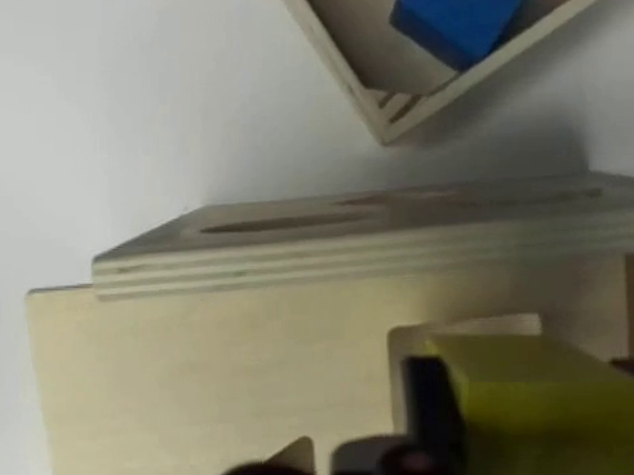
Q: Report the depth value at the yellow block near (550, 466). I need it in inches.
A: 5.6 inches
